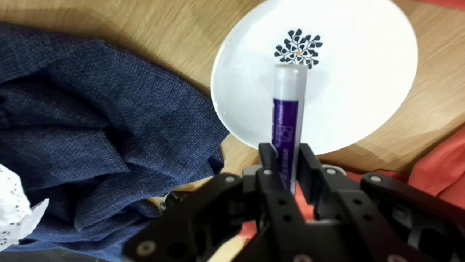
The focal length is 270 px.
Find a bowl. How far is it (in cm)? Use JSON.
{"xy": [363, 95], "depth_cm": 24.3}
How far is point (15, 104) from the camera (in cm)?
24.4
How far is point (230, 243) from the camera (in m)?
0.52
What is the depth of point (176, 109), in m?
0.29
